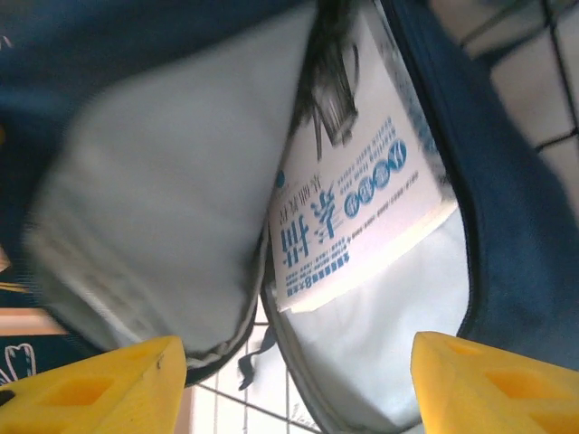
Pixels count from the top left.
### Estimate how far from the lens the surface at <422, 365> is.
The depth of the surface at <422, 365> is 8.7 centimeters.

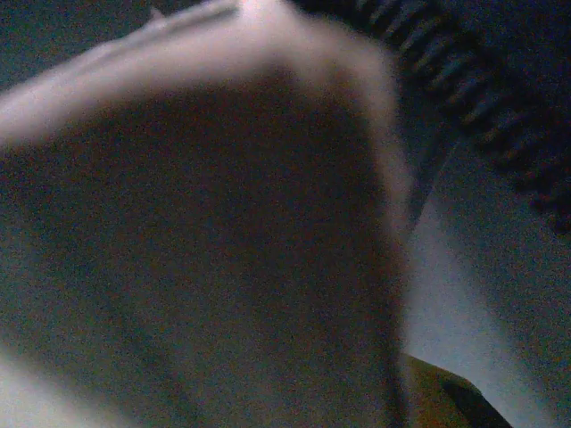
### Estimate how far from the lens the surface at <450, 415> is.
The depth of the surface at <450, 415> is 5.4 centimeters.

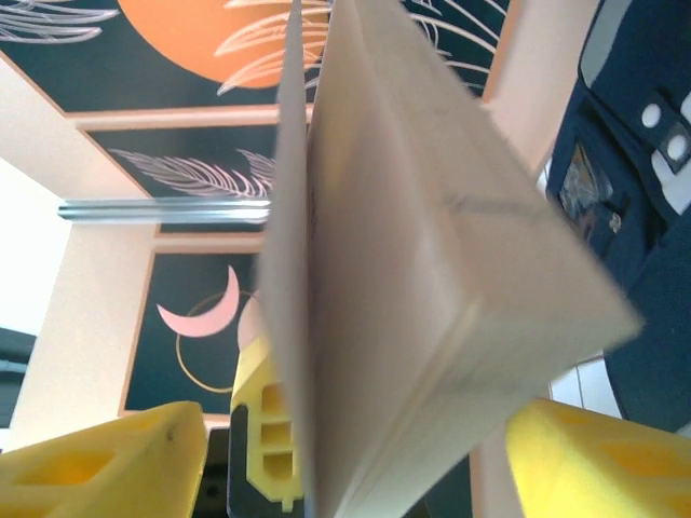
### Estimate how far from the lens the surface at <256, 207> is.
The depth of the surface at <256, 207> is 86.0 centimeters.

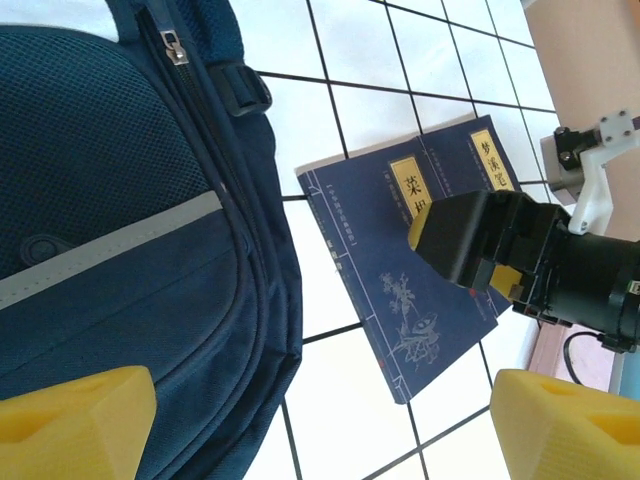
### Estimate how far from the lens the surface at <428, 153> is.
The depth of the surface at <428, 153> is 37.1 centimeters.

